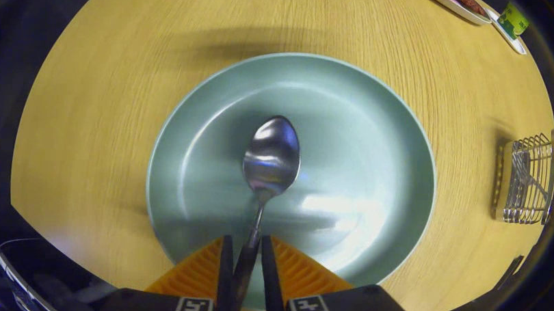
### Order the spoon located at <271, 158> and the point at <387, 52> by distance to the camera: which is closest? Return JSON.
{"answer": "spoon located at <271, 158>"}

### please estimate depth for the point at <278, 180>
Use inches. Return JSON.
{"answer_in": 5.8}

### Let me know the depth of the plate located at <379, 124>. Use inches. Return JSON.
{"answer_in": 6.4}

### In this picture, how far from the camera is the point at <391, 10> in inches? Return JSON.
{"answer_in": 7.4}

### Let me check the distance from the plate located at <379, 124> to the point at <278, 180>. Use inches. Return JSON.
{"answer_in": 3.7}

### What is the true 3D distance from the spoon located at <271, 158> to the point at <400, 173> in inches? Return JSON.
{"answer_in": 4.0}

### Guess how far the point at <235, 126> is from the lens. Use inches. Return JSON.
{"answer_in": 6.5}

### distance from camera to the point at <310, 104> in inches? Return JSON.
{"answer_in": 6.6}

